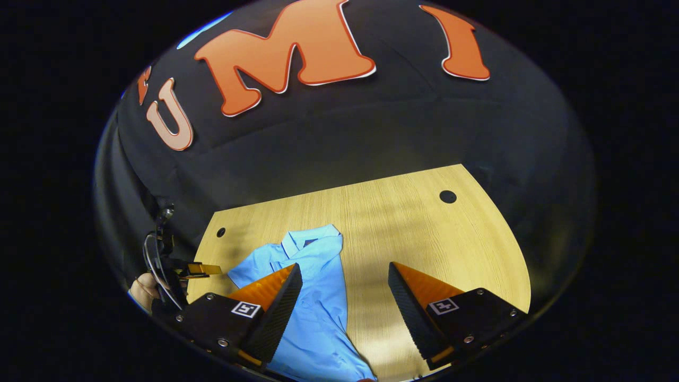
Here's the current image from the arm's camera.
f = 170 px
Q1. Which sits further from the lens, the point at (385, 320) or the point at (350, 279)?
A1. The point at (350, 279).

Q2. which of the point at (243, 255) and the point at (436, 245) does the camera see from farther away
A2. The point at (243, 255).

Q3. Depth reading at the point at (468, 241)?
A3. 31.4 centimetres.

